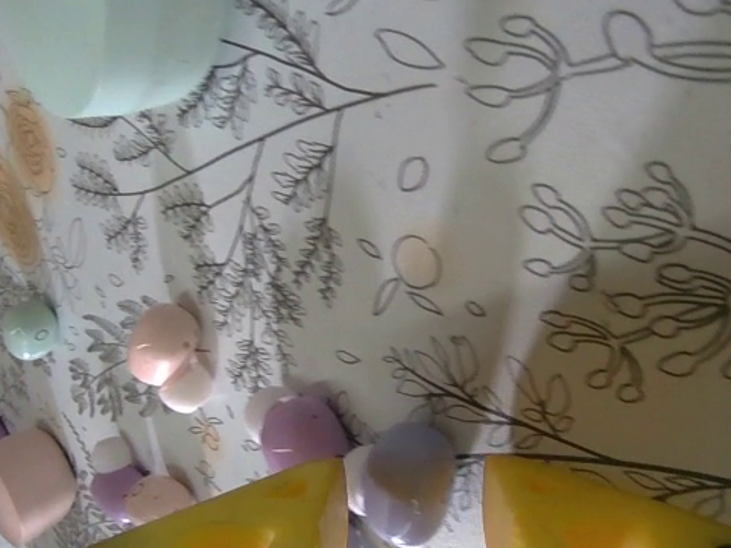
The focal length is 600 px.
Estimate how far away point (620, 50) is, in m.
0.064
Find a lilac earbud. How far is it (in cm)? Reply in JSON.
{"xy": [417, 471], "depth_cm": 9.4}
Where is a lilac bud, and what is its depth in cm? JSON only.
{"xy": [301, 431], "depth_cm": 11.0}
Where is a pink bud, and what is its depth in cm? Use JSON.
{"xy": [164, 340], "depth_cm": 13.1}
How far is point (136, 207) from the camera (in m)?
0.142
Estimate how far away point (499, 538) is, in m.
0.081
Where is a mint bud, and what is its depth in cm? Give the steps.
Pixel: (31, 327)
Edges: (18, 304), (44, 356)
Apparent size = sqrt((44 - 18)^2 + (356 - 304)^2) = 58 px
True size ≈ 2.0 cm
Depth = focal length * true size / apparent size = 600 * 2.0 / 58 = 20.7 cm
